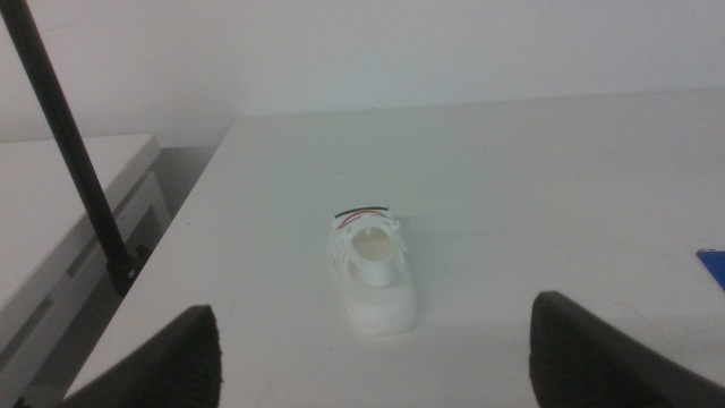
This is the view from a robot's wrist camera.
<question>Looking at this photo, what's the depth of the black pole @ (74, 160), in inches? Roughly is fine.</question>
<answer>The depth is 17 inches.</answer>
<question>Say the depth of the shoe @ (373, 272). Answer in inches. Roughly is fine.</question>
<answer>13 inches.</answer>
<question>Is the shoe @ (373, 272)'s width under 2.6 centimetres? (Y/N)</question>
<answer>N</answer>
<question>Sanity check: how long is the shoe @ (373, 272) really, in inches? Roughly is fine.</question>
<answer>About 4 inches.</answer>
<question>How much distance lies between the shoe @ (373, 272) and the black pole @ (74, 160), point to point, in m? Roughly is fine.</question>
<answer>Somewhere around 0.28 metres.</answer>
